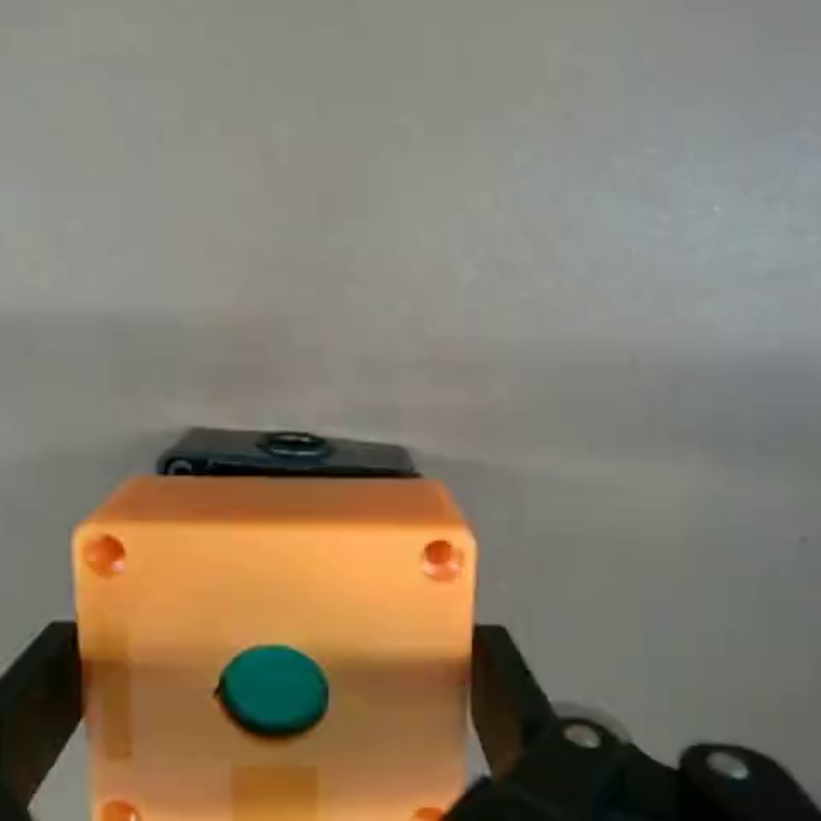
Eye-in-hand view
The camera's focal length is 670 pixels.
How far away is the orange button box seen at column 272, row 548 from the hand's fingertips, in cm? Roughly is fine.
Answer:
Approximately 4 cm.
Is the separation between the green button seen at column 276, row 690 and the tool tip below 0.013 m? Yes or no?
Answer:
No.
